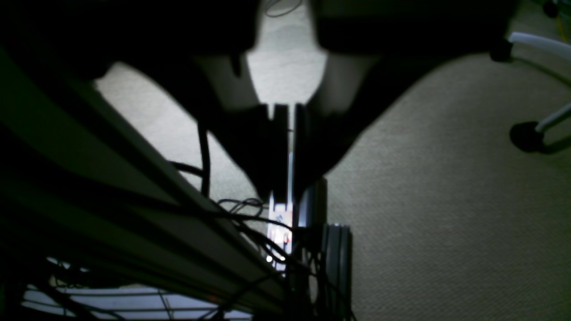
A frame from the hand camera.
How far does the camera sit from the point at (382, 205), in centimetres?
The depth is 64.2 centimetres.
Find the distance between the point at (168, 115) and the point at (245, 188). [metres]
I get 0.565 metres.
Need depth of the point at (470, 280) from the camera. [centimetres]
51.2 centimetres or so.
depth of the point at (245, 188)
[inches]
Close to 29.9 inches.
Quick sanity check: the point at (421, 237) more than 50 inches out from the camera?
No
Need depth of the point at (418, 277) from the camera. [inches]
Depth: 21.0 inches.
